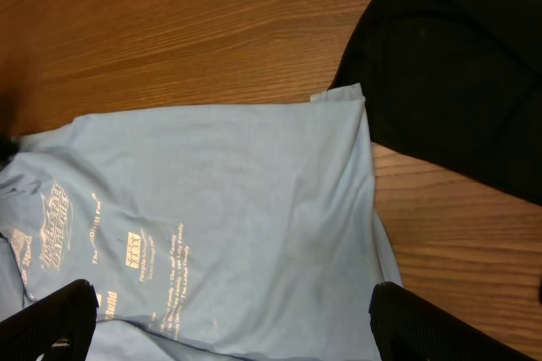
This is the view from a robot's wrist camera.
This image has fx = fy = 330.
### Is less or more of the black garment at (451, 59) found on the photo's left half than on its right half? Answer in JSON.
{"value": "less"}

### Because of the black garment at (451, 59), which side of the frame is the risky lane, right or left? Answer in JSON.
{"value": "right"}

